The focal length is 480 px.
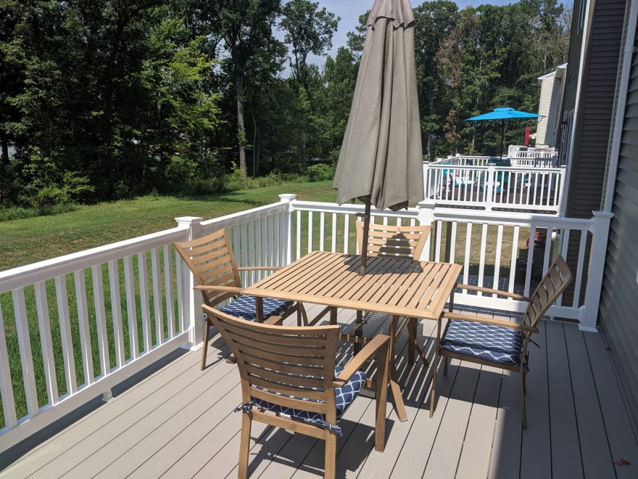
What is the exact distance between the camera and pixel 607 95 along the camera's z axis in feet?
18.6

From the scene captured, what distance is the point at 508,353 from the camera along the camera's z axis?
9.10 ft

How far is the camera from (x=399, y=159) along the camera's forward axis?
285 centimetres

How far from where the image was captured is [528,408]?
9.89 ft

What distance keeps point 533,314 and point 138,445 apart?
95.2 inches

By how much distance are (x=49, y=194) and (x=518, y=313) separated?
1316 cm

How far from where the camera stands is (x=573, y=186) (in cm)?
605

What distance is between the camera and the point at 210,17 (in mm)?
20656

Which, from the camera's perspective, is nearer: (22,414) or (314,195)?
(22,414)

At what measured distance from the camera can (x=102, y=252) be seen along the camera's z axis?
2.88 m

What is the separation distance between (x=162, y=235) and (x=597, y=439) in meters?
2.98

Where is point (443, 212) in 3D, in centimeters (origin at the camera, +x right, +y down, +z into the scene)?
(118, -26, 458)

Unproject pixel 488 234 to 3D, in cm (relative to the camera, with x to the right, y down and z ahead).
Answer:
(405, -11, 1149)

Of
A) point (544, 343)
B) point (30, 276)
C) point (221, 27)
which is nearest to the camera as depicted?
point (30, 276)

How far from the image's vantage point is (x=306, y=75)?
28.3 metres

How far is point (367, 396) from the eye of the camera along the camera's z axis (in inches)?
121

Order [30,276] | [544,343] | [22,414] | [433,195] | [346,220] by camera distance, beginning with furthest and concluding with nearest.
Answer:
[433,195] > [346,220] > [544,343] > [22,414] > [30,276]

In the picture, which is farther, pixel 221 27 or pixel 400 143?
pixel 221 27

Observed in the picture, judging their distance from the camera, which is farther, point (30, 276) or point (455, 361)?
point (455, 361)

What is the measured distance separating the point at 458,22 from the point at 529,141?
32.8 ft

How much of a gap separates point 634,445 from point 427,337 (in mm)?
1719

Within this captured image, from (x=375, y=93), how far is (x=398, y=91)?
136 mm

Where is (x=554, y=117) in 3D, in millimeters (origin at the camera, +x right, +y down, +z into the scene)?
(9635, -4974, 19688)
